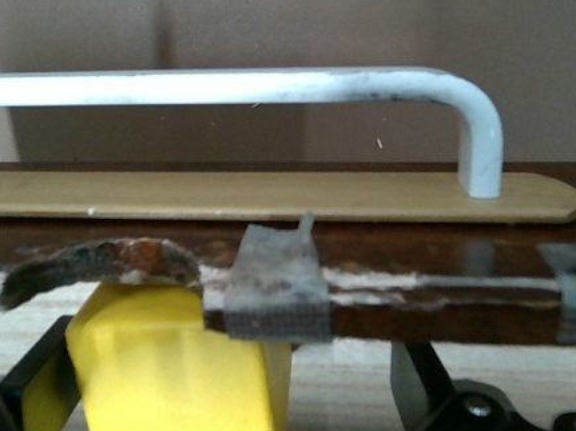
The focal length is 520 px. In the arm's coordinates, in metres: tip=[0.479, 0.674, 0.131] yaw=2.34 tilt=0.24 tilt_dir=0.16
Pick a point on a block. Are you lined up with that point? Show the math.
Block: at (175, 374)
Spot straight below the gripper: (244, 331)
Error right in the picture ≈ -0.010 m
Error up in the picture ≈ 0.014 m, after correcting for the viewing angle (in raw pixels, the point is below the landing spot)
Picture right, in the arm's axes = (cos(yaw), sin(yaw)) = (cos(2.34), sin(2.34)) = (-0.696, 0.718)
Picture up, in the arm's axes = (-sin(yaw), cos(yaw)) = (-0.718, -0.696)
Move = error right × picture right + error up × picture up = -0.010 × (-0.696, 0.718) + 0.014 × (-0.718, -0.696) = (-0.003, -0.017) m
New position = tip + move = (0.479, 0.674) + (-0.003, -0.017) = (0.476, 0.657) m
Length of the move = √((-0.003)² + (-0.017)²) = 0.017 m
Lined up (within 0.02 m)? 0.017 < 0.02, so yes
